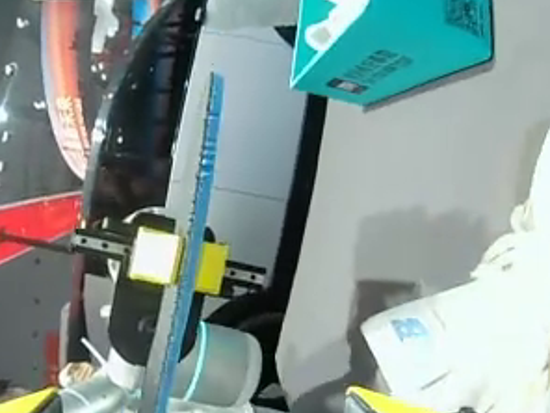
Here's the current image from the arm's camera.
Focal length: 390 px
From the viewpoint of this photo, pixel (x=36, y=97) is 449 centimetres away.
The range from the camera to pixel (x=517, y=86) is 29 centimetres.
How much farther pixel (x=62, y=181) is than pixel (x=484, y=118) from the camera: 433 centimetres.
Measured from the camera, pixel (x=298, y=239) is 275 centimetres away.
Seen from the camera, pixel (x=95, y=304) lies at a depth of 259 centimetres.
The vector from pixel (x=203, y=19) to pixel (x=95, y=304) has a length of 219 centimetres.
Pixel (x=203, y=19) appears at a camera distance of 250 centimetres.
